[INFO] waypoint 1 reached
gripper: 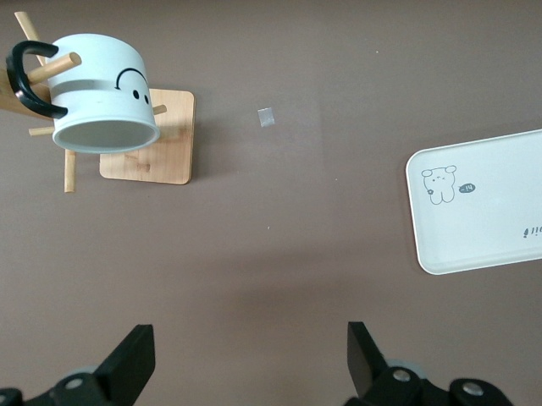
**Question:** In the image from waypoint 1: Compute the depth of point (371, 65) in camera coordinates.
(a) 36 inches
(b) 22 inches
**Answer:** (b) 22 inches

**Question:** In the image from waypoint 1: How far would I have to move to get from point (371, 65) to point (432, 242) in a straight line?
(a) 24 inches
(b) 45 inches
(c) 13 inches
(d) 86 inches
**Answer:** (c) 13 inches

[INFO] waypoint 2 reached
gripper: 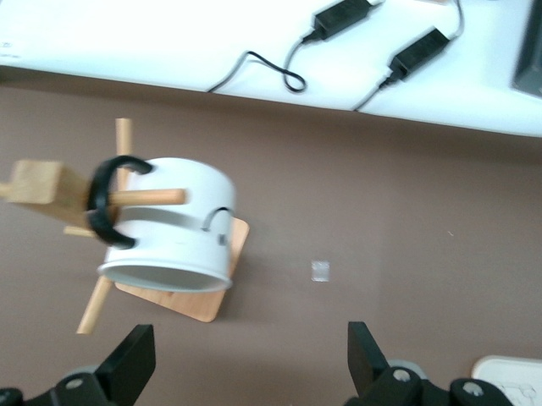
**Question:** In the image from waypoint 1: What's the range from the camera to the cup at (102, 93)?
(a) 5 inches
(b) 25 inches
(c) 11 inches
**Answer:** (c) 11 inches

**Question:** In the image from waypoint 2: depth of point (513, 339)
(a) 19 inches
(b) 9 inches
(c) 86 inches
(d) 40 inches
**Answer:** (a) 19 inches

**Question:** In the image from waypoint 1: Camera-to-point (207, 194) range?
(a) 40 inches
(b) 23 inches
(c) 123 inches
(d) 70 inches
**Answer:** (b) 23 inches

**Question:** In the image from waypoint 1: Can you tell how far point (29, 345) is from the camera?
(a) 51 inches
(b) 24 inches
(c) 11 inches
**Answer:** (b) 24 inches

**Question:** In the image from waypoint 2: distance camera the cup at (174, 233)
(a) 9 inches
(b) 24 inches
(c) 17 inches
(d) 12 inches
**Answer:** (a) 9 inches

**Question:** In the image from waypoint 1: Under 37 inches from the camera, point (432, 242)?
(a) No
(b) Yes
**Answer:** (b) Yes

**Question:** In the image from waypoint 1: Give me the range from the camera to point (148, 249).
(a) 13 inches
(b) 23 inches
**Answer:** (b) 23 inches

